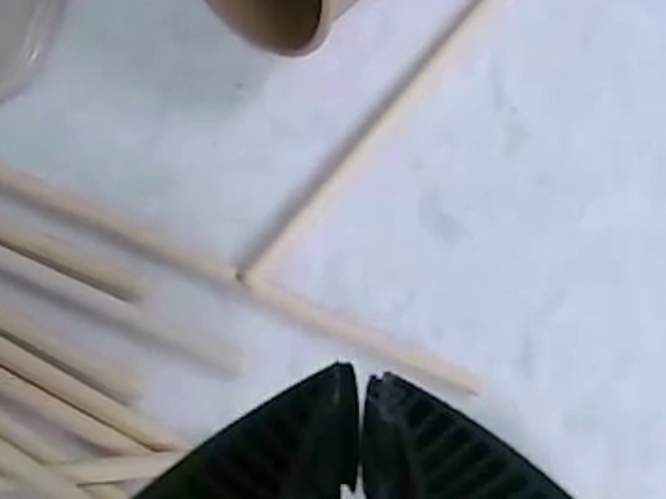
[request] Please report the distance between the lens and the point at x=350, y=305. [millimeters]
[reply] It's 220 millimeters away.
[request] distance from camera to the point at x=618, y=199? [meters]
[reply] Approximately 0.234 meters.
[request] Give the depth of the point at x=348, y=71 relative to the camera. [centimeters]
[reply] About 23.8 centimeters.
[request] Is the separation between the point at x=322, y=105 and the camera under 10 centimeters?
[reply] No.
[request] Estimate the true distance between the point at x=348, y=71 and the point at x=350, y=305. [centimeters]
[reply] About 6.7 centimeters, straight-line.
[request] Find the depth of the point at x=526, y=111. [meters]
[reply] It's about 0.239 meters away.
